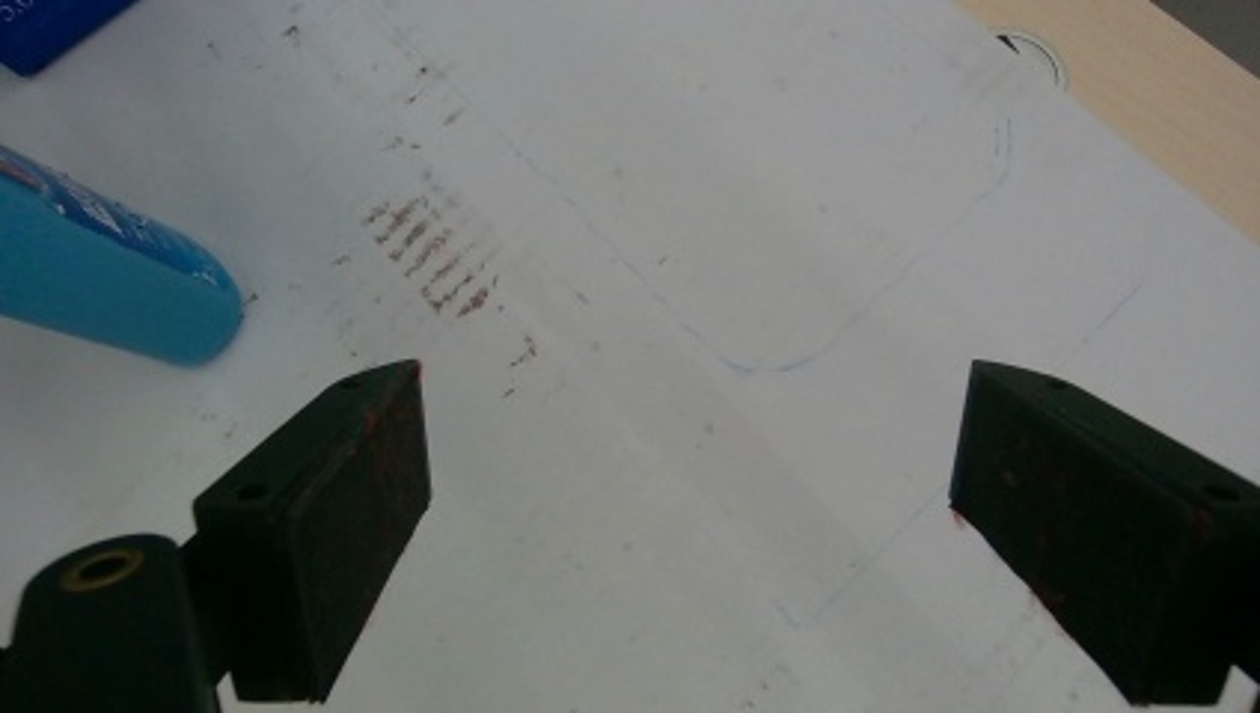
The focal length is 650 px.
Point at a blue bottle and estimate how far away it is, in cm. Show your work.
Location: (111, 280)
Endpoints: (73, 332), (132, 211)
Size in pixels = sqrt((132 - 73)**2 + (332 - 211)**2) = 135 px
True size ~ 5.5 cm
Depth = focal length * true size / size in pixels = 650 * 5.5 / 135 = 26.5 cm
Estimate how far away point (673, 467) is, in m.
0.284
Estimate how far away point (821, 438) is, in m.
0.284
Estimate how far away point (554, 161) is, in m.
0.321
